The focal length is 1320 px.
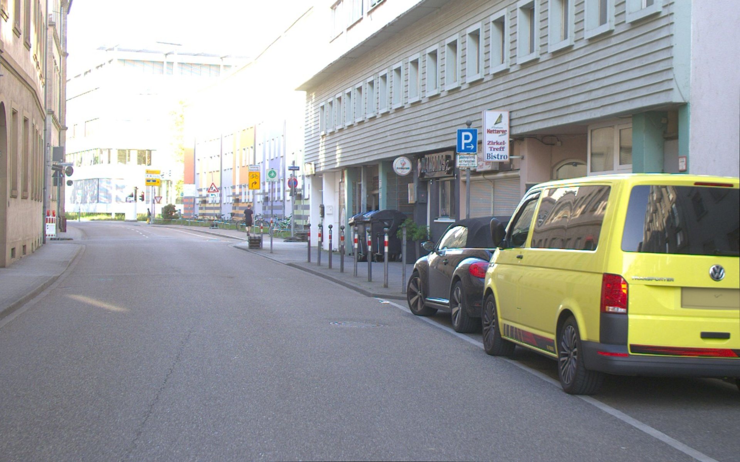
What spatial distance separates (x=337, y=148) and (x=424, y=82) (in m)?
14.2

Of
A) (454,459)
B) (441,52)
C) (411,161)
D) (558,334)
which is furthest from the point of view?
(411,161)

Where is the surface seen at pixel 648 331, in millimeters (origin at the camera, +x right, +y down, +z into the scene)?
(2218, 824, 10416)

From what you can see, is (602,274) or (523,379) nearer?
(602,274)

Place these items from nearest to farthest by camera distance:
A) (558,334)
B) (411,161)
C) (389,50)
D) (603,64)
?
1. (558,334)
2. (603,64)
3. (411,161)
4. (389,50)

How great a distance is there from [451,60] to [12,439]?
23664 millimetres

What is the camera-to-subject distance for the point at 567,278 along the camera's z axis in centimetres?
1166

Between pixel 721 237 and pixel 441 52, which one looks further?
pixel 441 52

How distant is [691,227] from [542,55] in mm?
14729

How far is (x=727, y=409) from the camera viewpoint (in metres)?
10.8

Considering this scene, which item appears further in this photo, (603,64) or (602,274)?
(603,64)

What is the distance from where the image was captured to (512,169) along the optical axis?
2764 cm

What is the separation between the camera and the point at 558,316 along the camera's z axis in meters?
11.8

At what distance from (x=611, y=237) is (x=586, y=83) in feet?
38.9

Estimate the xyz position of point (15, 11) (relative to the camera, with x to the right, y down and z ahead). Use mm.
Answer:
(-8139, -4924, 30497)

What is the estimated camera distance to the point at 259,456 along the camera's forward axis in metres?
8.15

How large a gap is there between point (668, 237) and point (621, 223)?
0.38m

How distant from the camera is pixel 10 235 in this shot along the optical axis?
96.6ft

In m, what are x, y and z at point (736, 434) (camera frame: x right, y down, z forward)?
(2.67, 1.50, 9.56)

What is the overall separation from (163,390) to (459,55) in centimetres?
2081

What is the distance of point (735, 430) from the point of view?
9.79 meters

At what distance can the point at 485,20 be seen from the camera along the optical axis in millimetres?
28649

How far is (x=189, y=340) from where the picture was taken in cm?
1506
